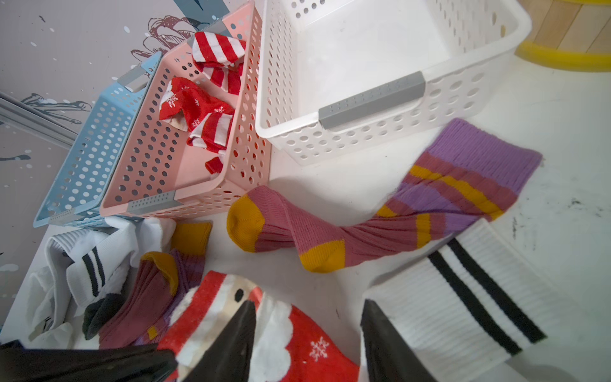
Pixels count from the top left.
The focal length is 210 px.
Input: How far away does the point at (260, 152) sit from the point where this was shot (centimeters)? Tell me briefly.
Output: The depth is 27.0 cm.
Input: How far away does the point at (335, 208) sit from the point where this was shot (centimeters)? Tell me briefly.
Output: The depth is 23.2 cm.
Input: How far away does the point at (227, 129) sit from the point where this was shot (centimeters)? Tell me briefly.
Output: The depth is 30.0 cm.
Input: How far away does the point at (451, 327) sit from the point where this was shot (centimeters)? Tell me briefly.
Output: The depth is 15.4 cm.
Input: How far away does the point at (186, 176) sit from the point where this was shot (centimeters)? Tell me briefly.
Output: The depth is 36.2 cm.
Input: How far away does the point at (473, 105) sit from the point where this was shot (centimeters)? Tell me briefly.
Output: The depth is 19.3 cm.
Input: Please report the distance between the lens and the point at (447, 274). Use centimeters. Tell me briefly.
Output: Approximately 16.7 cm.
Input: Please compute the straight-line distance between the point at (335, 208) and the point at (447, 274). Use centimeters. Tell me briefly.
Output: That's roughly 11.1 cm.
